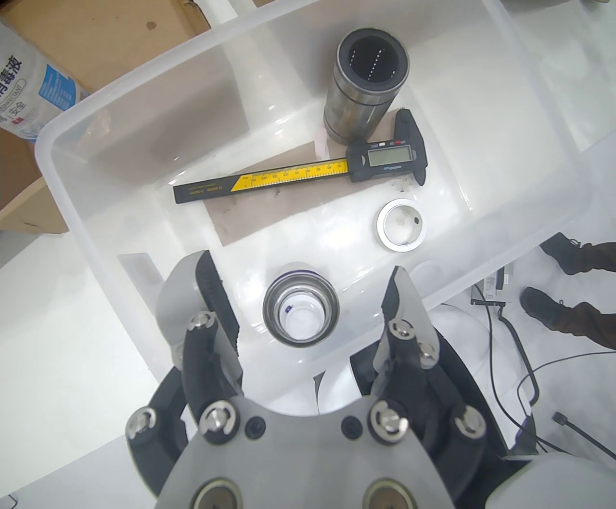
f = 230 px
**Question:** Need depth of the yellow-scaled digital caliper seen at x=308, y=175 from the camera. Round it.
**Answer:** 21 centimetres.

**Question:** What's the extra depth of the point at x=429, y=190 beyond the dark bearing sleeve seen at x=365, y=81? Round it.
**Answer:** 8 centimetres.

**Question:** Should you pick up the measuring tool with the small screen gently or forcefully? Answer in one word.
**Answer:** Gently

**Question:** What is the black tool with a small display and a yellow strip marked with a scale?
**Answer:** A digital caliper

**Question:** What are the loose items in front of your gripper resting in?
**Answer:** A translucent plastic bin

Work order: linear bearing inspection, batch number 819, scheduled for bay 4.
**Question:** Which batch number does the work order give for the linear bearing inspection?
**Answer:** Batch 819

